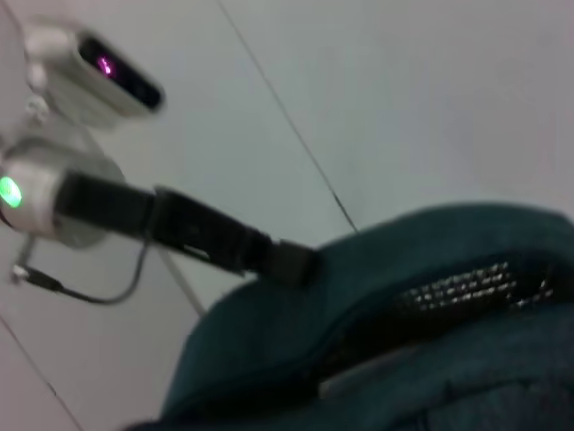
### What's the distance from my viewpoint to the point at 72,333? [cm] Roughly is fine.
about 135 cm

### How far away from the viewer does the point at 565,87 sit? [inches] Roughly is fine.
about 16 in

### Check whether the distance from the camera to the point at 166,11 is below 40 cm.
no

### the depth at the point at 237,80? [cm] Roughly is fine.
about 69 cm

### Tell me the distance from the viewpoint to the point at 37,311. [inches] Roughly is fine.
about 52 in

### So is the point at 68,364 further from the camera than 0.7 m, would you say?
yes

